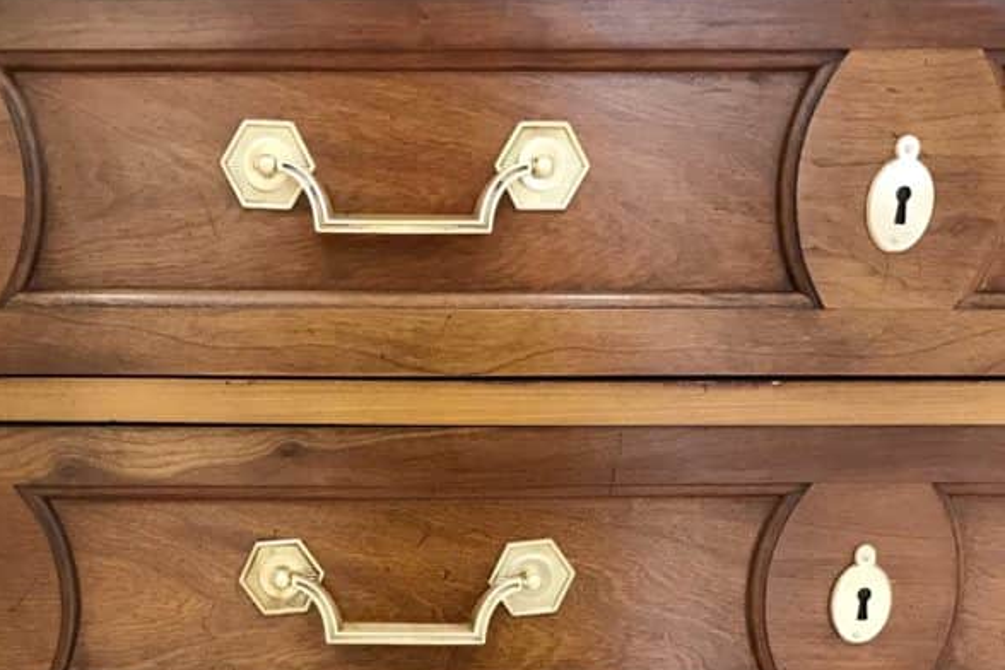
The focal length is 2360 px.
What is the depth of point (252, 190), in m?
0.90
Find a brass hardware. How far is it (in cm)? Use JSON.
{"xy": [291, 178], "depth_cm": 89.6}
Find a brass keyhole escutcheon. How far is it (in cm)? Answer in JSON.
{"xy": [901, 199], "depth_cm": 90.3}
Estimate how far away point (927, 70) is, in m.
0.89
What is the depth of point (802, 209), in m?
0.90
